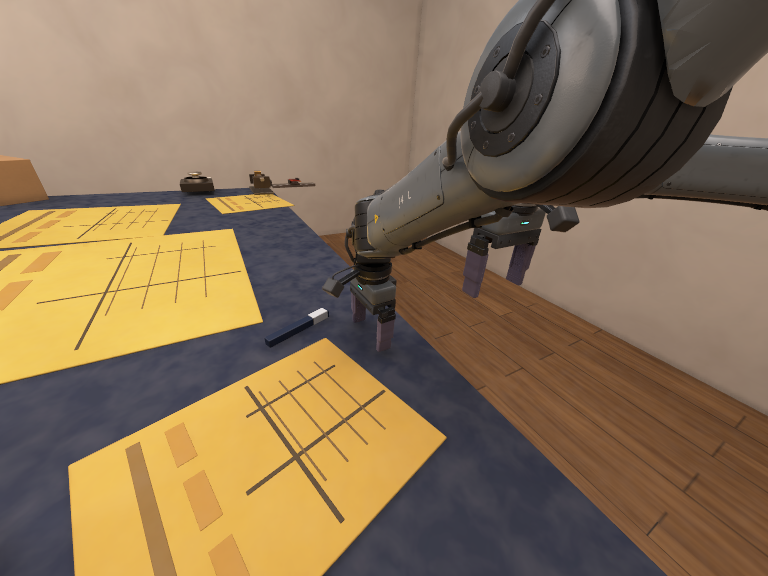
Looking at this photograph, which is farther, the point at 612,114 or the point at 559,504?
the point at 559,504

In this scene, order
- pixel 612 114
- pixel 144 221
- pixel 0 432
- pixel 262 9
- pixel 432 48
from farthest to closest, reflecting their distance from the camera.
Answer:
pixel 432 48, pixel 262 9, pixel 144 221, pixel 0 432, pixel 612 114

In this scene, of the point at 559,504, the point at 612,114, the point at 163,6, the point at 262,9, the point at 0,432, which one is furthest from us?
the point at 262,9

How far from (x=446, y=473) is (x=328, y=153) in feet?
10.15

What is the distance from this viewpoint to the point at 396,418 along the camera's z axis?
44.0 centimetres

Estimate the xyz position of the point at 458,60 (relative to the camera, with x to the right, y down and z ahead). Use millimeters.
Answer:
(645, -1971, 2527)

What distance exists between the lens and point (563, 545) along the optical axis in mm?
316

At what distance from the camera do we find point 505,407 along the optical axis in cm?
135.0

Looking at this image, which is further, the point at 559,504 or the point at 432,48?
the point at 432,48

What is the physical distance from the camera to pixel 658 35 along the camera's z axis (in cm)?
10.5

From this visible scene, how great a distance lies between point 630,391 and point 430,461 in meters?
1.63

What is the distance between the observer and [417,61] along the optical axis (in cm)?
297.1

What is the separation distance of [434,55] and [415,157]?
0.91m

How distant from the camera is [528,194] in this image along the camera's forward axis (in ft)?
0.48

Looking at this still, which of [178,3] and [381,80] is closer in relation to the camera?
[178,3]

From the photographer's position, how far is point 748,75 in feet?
4.06

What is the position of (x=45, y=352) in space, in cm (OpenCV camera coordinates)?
(-60.7, 11.6, 52.4)

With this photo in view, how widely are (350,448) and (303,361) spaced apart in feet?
0.63

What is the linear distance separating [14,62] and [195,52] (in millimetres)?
1023

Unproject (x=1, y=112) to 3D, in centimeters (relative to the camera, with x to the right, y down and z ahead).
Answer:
(-245.0, -112.4, 186.8)

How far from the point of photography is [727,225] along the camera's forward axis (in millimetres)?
1371

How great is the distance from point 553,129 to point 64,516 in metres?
0.56

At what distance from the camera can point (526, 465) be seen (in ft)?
1.28
